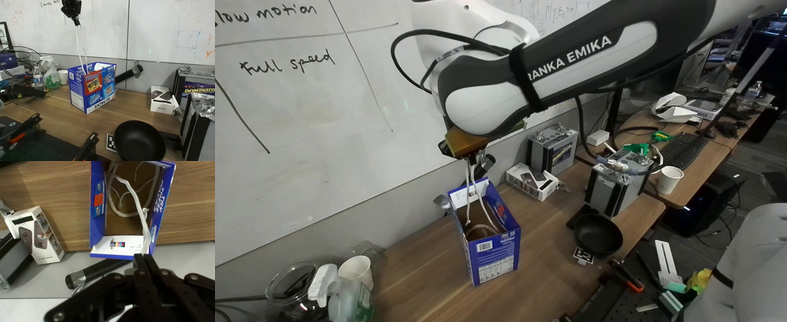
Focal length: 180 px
The box at pixel (97, 226) appears at a camera distance of 0.44 m.
The camera is separated from the surface at (37, 256) by 0.74 m.
Given the surface at (78, 218) and the surface at (199, 169), the farther one from the lens is the surface at (78, 218).
The distance from the camera to the surface at (95, 240) is 0.46 m.
The distance from the camera to the surface at (191, 228) is 0.62 m.
The camera sees the surface at (168, 216) at a depth of 0.61 m.
